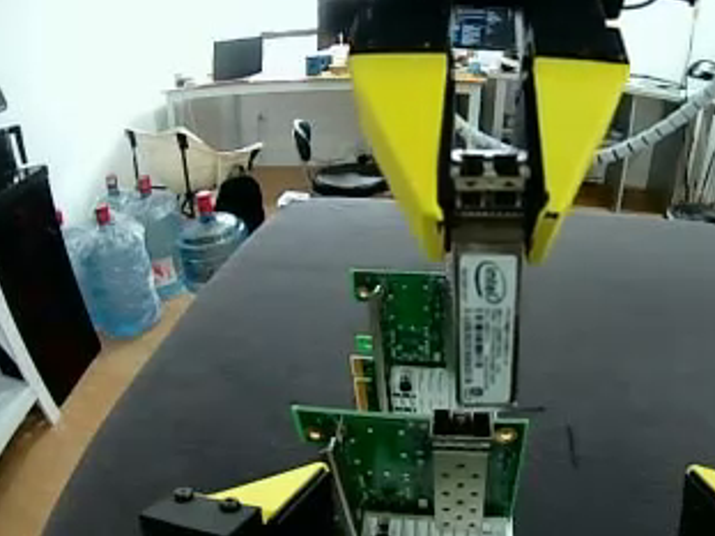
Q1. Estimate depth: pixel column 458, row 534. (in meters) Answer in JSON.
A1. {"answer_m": 0.140}

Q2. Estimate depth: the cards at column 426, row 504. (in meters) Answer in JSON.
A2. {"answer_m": 0.141}

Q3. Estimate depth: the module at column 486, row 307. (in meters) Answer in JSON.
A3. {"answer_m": 0.116}

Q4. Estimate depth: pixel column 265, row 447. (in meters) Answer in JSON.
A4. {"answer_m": 0.310}

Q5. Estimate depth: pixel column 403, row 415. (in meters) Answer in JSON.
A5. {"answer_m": 0.128}

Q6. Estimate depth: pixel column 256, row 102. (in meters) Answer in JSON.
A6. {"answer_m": 3.105}

